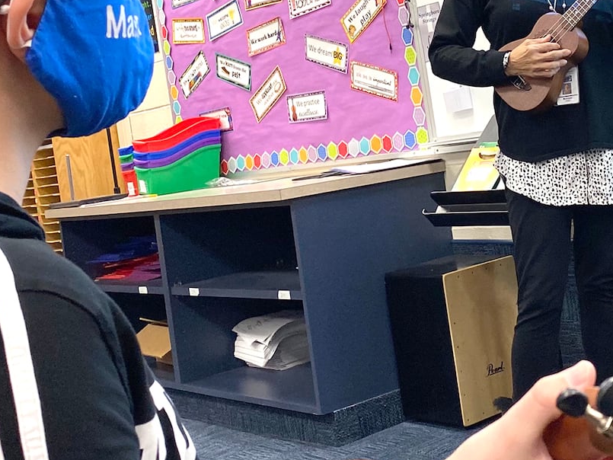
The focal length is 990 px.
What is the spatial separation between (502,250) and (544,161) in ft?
2.63

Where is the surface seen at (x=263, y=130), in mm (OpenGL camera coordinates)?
(-177, 410, -4080)

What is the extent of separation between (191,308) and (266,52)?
1074 millimetres

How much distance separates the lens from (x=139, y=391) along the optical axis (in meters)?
0.67

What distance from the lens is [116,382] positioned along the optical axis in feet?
1.94

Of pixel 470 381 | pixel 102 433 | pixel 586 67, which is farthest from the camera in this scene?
pixel 470 381

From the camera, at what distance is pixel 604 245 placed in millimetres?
2410

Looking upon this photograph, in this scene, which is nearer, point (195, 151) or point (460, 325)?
point (460, 325)

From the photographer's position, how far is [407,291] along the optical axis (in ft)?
10.0

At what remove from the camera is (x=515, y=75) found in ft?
7.80

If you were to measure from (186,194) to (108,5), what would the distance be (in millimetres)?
2691

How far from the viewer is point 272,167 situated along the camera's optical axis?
159 inches

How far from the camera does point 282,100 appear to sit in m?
3.95

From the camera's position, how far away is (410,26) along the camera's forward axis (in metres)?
3.30

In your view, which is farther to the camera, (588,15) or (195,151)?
(195,151)

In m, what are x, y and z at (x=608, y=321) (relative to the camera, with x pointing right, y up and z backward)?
(0.75, -0.23, -2.41)

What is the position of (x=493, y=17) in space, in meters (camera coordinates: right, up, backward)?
(0.48, 0.54, -2.49)

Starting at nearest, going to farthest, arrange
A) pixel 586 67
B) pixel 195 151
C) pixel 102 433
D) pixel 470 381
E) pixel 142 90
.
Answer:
pixel 102 433 → pixel 142 90 → pixel 586 67 → pixel 470 381 → pixel 195 151

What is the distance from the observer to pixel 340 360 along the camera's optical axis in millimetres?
3066

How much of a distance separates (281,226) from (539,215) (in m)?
1.64

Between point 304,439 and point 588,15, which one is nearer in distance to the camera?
point 588,15

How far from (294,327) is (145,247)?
1.04 m

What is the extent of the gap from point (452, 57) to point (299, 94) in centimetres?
143
